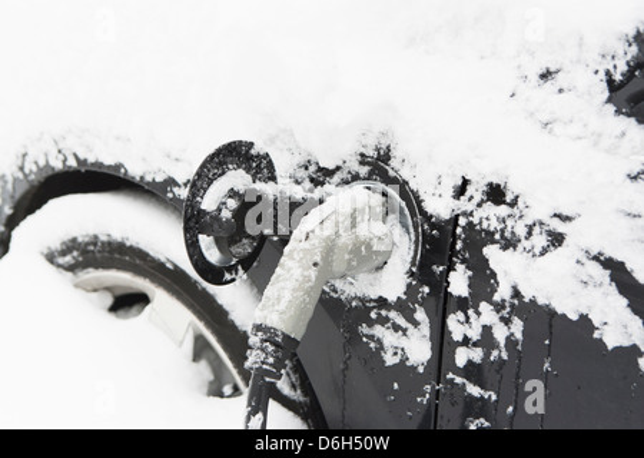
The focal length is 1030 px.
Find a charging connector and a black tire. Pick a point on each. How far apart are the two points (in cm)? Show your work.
Charging connector: pixel (304, 281), depth ~ 111.8 cm
Black tire: pixel (192, 299), depth ~ 136.4 cm
Offset in the image plane ~ 15.7 cm
Depth offset = 136.4 - 111.8 = 24.6 cm
Straight-line distance = sqrt(offset in the image plane**2 + depth offset**2) = sqrt(15.7**2 + 24.6**2) = 29.2 cm
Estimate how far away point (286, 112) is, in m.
1.23
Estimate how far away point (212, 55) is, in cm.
129.2
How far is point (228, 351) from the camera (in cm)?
134.8
